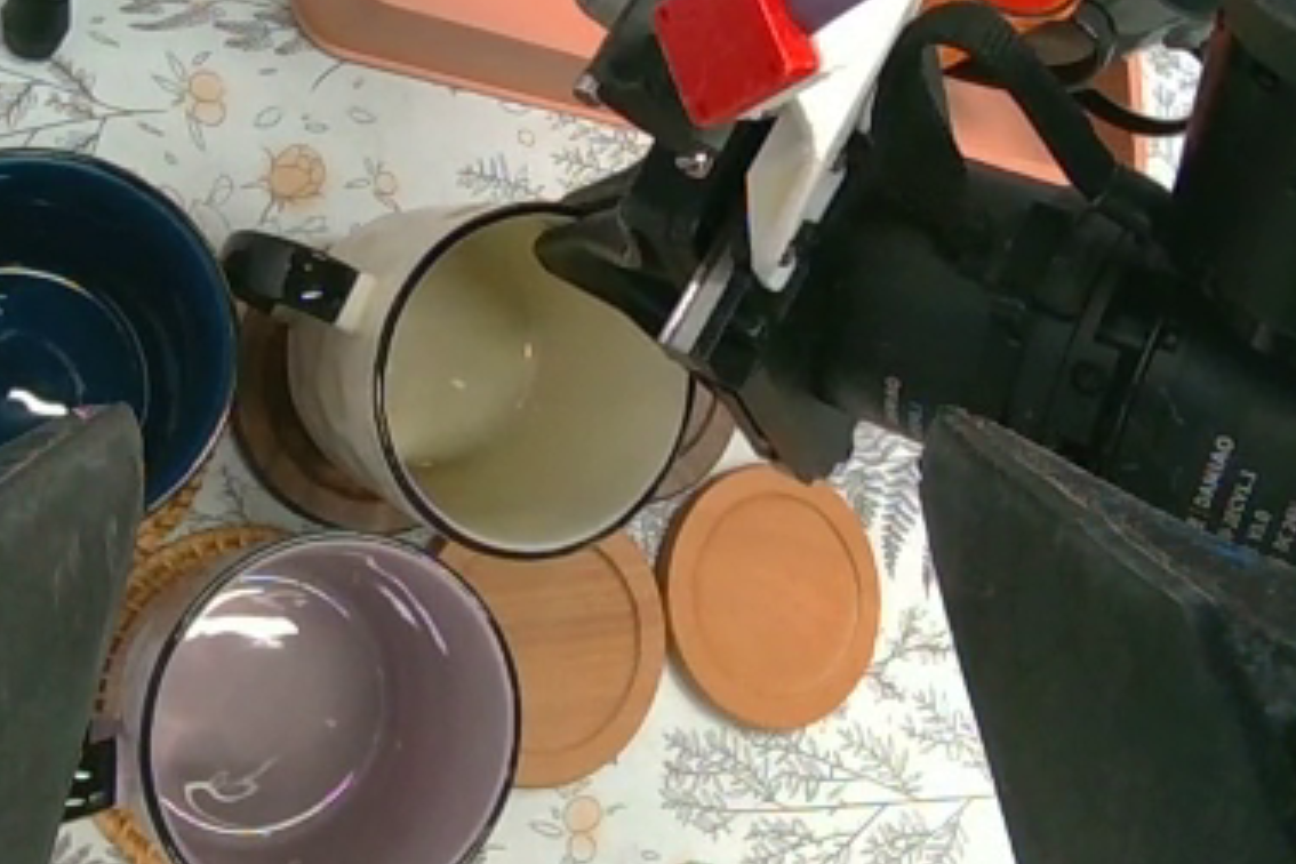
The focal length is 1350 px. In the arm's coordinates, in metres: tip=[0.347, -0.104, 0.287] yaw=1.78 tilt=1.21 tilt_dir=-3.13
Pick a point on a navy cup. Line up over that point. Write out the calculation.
Navy cup: pixel (29, 286)
Spot straight below the gripper: (103, 576)
Gap right in the picture ≈ -0.031 m
Gap up in the picture ≈ 0.074 m
Picture right, in the arm's axes = (cos(yaw), sin(yaw)) = (cos(1.78), sin(1.78)) = (-0.208, 0.978)
Picture up, in the arm's axes = (-sin(yaw), cos(yaw)) = (-0.978, -0.208)
Move = gap right × picture right + gap up × picture up = -0.031 × (-0.208, 0.978) + 0.074 × (-0.978, -0.208) = (-0.066, -0.046) m
Target = tip + move = (0.347, -0.104) + (-0.066, -0.046) = (0.281, -0.150) m
Distance to move = √((-0.066)² + (-0.046)²) = 0.080 m
Lined up before the move (within 0.02 m)? 0.080 ≥ 0.02, so no
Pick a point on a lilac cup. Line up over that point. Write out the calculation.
Lilac cup: pixel (317, 694)
Spot straight below the gripper: (103, 576)
Gap right in the picture ≈ 0.055 m
Gap up in the picture ≈ -0.031 m
Picture right, in the arm's axes = (cos(yaw), sin(yaw)) = (cos(1.78), sin(1.78)) = (-0.208, 0.978)
Picture up, in the arm's axes = (-sin(yaw), cos(yaw)) = (-0.978, -0.208)
Move = gap right × picture right + gap up × picture up = 0.055 × (-0.208, 0.978) + (-0.031) × (-0.978, -0.208) = (0.019, 0.060) m
Target = tip + move = (0.347, -0.104) + (0.019, 0.060) = (0.366, -0.044) m
Distance to move = √(0.019² + 0.060²) = 0.063 m
Lined up before the move (within 0.02 m)? 0.063 ≥ 0.02, so no
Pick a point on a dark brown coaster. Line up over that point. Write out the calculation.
Dark brown coaster: pixel (272, 437)
Spot straight below the gripper: (103, 576)
Gap right in the picture ≈ 0.044 m
Gap up in the picture ≈ 0.042 m
Picture right, in the arm's axes = (cos(yaw), sin(yaw)) = (cos(1.78), sin(1.78)) = (-0.208, 0.978)
Picture up, in the arm's axes = (-sin(yaw), cos(yaw)) = (-0.978, -0.208)
Move = gap right × picture right + gap up × picture up = 0.044 × (-0.208, 0.978) + 0.042 × (-0.978, -0.208) = (-0.050, 0.034) m
Target = tip + move = (0.347, -0.104) + (-0.050, 0.034) = (0.297, -0.070) m
Distance to move = √((-0.050)² + 0.034²) = 0.060 m
Lined up before the move (within 0.02 m)? 0.060 ≥ 0.02, so no
